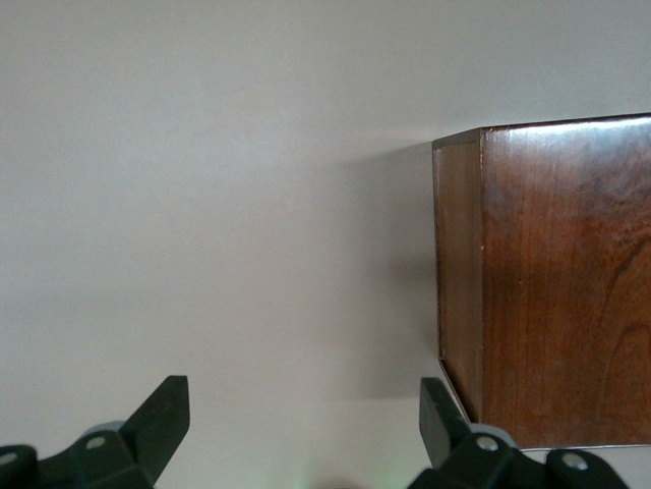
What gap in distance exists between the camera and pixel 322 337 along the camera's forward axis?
63.7cm

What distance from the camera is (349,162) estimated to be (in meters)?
0.579

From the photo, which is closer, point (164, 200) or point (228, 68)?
point (228, 68)

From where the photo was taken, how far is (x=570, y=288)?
0.387 m

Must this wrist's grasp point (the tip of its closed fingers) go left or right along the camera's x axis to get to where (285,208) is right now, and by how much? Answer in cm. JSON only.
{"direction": "left", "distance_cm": 5.5}

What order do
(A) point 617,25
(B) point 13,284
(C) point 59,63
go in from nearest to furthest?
(A) point 617,25 < (C) point 59,63 < (B) point 13,284

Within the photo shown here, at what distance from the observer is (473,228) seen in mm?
406

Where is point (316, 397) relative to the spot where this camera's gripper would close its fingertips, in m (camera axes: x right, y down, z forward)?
(-0.010, 0.187, 0.495)

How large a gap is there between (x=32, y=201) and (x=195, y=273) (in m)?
0.279

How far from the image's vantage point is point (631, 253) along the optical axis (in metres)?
0.377

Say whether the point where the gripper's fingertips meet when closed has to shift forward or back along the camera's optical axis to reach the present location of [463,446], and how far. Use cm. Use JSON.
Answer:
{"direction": "back", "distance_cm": 6.1}

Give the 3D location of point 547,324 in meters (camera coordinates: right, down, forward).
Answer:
(0.221, 0.076, 0.395)

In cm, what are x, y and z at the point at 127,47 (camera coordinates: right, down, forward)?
(-28.9, -28.9, 56.1)

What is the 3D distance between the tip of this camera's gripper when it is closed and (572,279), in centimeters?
33.5

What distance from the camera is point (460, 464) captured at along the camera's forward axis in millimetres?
96

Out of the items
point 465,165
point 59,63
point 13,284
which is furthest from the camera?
point 13,284

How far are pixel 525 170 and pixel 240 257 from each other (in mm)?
416

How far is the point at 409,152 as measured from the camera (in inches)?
22.52

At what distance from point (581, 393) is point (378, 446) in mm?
369

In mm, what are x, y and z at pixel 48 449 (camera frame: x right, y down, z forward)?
(-503, 360, 702)

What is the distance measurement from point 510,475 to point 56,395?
2.647ft

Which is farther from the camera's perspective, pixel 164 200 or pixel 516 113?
pixel 164 200

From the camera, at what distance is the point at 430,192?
58.2 cm

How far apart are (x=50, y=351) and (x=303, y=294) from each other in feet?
1.468

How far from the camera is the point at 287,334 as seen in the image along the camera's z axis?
0.639 m

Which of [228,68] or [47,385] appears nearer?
[228,68]

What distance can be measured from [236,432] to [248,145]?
483 mm
